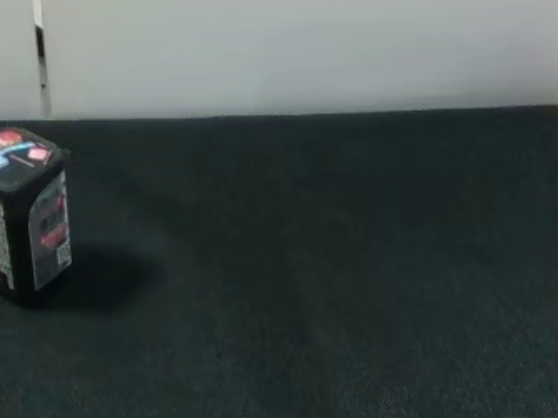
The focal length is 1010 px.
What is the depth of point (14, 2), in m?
0.60
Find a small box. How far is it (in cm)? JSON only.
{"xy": [12, 176], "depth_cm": 48.8}
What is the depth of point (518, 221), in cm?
59.8
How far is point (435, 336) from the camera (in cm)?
53.2
